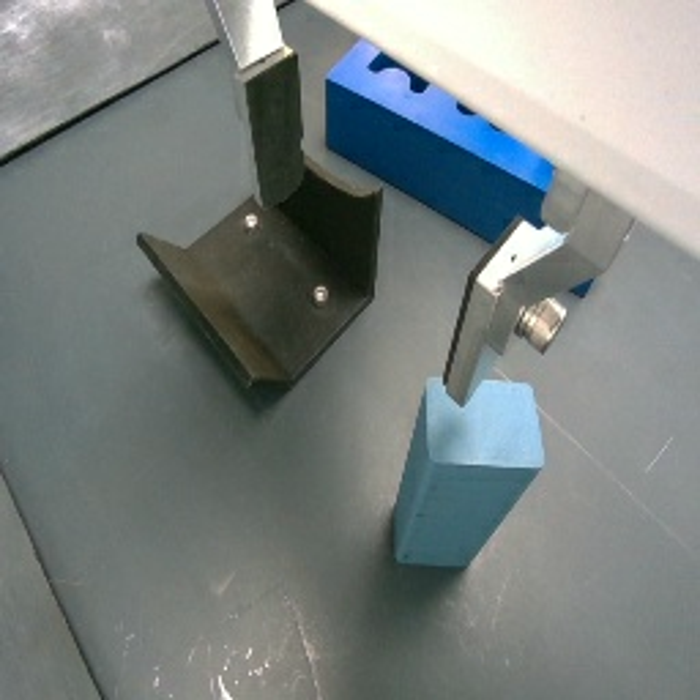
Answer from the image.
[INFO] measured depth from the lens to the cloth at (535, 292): No cloth visible
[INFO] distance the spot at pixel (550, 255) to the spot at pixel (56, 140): 43.5 centimetres
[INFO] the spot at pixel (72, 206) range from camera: 34.3 centimetres
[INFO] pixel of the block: (463, 471)
